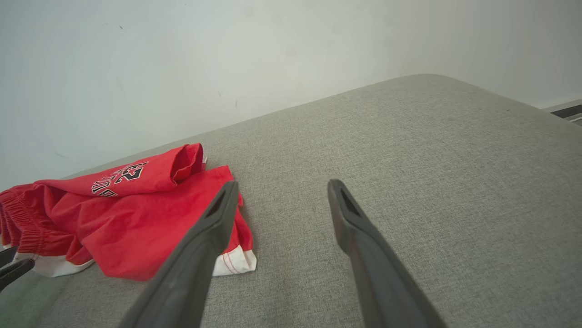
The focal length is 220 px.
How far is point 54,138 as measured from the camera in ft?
1.931

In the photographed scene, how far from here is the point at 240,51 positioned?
51.6 centimetres

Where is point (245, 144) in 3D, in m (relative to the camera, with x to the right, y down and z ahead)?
(-0.065, -0.029, 0.332)

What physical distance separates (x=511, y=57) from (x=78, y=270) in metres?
0.946

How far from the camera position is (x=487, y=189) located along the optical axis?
7.00 inches

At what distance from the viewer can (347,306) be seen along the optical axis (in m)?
0.143

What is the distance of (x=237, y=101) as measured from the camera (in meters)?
0.576

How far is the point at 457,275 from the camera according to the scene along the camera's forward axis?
138 millimetres

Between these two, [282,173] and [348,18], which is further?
[348,18]

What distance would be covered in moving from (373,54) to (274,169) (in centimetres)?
44.7

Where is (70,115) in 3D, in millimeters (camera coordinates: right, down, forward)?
(-572, -126, 561)

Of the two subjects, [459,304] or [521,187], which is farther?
[521,187]

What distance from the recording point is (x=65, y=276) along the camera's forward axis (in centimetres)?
21.5

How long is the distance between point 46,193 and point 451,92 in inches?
21.78

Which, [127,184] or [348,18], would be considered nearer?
[127,184]

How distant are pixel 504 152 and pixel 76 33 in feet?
2.557

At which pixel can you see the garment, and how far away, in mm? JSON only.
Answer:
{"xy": [122, 213], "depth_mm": 215}

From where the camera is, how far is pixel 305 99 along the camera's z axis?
0.585 m
